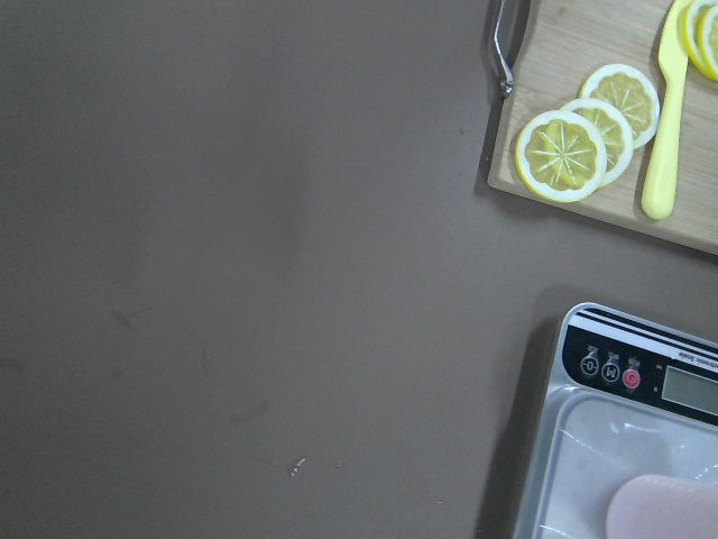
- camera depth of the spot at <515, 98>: 33 centimetres
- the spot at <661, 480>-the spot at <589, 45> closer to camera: the spot at <661, 480>
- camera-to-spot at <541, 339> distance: 34 centimetres
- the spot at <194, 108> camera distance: 32 centimetres
